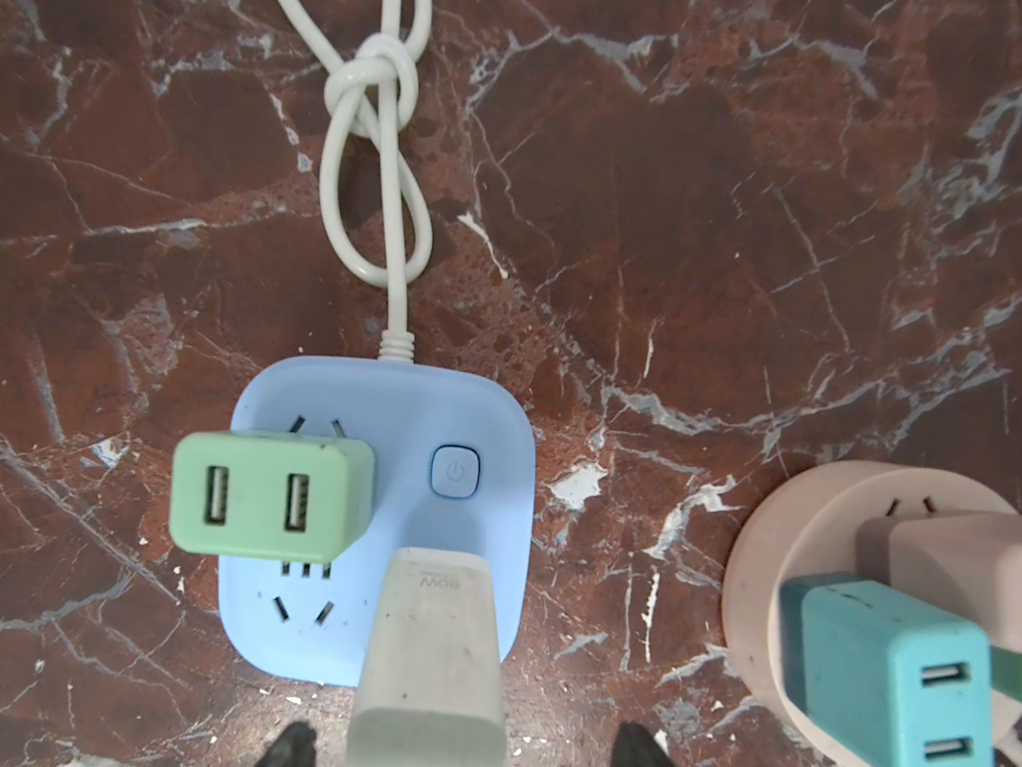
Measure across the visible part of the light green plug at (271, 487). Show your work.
True span ~ 2.6 cm
Opposite edges: (267, 557), (275, 434)
Span in pixels = sqrt((275 - 267)**2 + (557 - 434)**2) = 123 px
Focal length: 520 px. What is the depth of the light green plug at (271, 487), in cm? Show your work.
Distance from the camera = focal length * true span / span in pixels = 520 * 2.6 / 123 = 11.0 cm
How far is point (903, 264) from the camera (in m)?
0.198
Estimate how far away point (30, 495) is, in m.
0.190
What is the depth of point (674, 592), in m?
0.201
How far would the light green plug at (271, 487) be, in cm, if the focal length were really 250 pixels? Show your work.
Distance from the camera = focal length * true span / span in pixels = 250 * 2.6 / 123 = 5.3 cm
